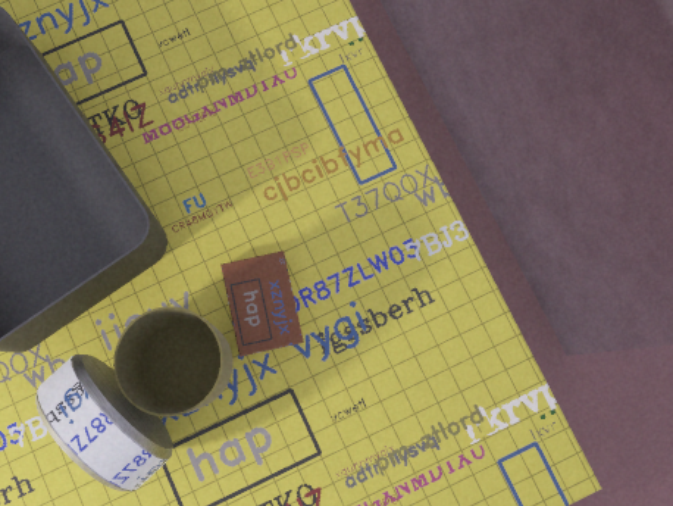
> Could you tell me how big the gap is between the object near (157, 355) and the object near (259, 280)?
0.5 centimeters
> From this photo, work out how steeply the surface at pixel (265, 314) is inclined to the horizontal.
0°
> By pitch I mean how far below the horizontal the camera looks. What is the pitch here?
79°
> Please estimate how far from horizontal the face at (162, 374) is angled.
0°
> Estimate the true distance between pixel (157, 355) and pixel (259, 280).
8.4 centimeters
